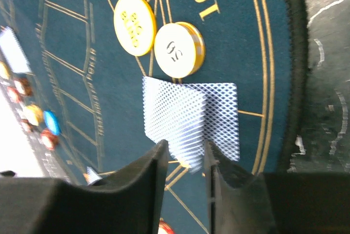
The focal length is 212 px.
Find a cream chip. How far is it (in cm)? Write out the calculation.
Position in the image: (178, 44)
Endpoints: (168, 23), (190, 74)
Span in pixels = √((190 - 168)² + (74 - 23)²) = 56 px
Real span ≈ 4.0 cm
Distance from the camera = focal length × real span / span in pixels = 212 × 4.0 / 56 = 15.1 cm
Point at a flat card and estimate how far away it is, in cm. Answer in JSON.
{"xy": [225, 117], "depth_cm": 16.7}
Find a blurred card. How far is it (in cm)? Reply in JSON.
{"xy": [177, 114], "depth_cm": 18.2}
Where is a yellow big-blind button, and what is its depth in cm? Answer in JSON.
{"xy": [135, 26], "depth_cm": 18.5}
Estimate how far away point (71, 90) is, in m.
0.31
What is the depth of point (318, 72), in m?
0.12
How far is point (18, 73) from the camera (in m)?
0.43
